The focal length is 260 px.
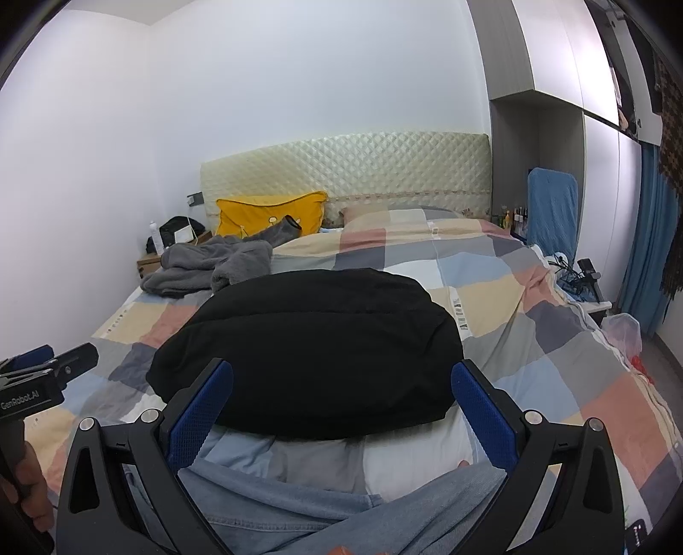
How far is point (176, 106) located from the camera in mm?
1237

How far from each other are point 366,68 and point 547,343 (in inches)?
59.88

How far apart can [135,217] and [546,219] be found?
2.340 meters

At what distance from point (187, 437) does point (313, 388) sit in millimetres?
274

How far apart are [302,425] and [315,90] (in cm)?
154.9

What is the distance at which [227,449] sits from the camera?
32.6cm

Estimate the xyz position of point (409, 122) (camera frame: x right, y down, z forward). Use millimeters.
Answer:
(389, -896, 1221)

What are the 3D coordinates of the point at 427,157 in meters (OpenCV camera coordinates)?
(0.469, -0.674, 1.228)

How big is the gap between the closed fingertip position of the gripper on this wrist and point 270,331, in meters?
0.266

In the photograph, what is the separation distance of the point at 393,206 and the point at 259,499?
1311 millimetres

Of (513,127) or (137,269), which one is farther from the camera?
(137,269)

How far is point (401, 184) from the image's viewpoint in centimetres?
130.7

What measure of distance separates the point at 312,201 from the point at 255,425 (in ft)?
3.703

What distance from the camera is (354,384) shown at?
327 mm

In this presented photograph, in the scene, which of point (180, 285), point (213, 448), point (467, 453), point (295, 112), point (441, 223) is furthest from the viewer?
point (295, 112)

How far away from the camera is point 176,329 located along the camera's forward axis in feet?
2.192

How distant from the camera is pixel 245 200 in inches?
52.61

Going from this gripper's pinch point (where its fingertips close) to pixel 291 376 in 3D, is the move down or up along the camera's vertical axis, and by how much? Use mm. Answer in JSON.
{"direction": "down", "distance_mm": 87}

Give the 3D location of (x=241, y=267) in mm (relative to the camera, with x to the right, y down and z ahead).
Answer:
(-318, -57, 818)

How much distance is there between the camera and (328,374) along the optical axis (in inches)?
13.19

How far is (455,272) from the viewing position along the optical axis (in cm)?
76.5

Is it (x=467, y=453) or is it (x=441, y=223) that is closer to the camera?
(x=467, y=453)

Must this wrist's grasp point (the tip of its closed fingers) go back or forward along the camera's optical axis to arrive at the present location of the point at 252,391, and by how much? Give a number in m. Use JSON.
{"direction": "forward", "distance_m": 0.199}

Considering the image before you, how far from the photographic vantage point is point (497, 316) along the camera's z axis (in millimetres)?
549

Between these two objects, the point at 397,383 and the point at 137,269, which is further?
the point at 137,269

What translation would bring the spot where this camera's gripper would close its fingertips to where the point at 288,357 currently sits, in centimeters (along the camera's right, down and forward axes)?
(-7.0, 6.4, 21.9)

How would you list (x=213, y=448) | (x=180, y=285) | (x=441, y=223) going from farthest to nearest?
(x=441, y=223) > (x=180, y=285) > (x=213, y=448)
